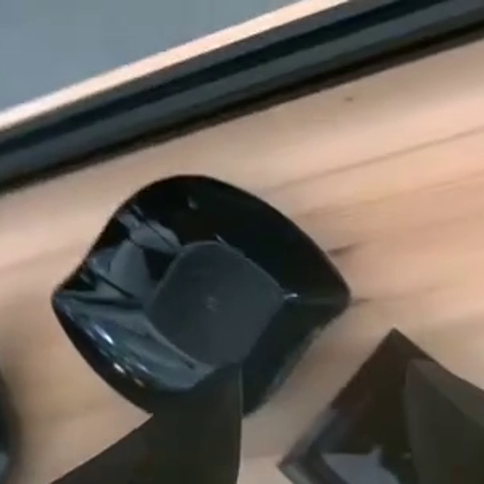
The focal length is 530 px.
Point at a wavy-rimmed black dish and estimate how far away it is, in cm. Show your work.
Position in the image: (205, 289)
Edge pixels: (119, 390), (274, 208)
Span in the image = √((274 - 119)² + (390 - 208)²) = 239 px
True span ≈ 8.9 cm
Distance = focal length · true span / span in the image = 530 · 8.9 / 239 = 19.7 cm
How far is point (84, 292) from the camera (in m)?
0.199
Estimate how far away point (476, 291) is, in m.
0.182
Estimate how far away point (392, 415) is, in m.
0.178
